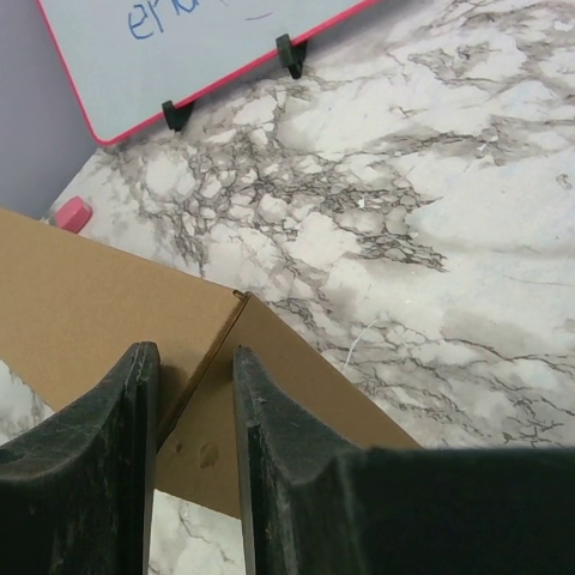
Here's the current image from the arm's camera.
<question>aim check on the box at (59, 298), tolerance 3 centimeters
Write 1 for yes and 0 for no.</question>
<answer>0</answer>
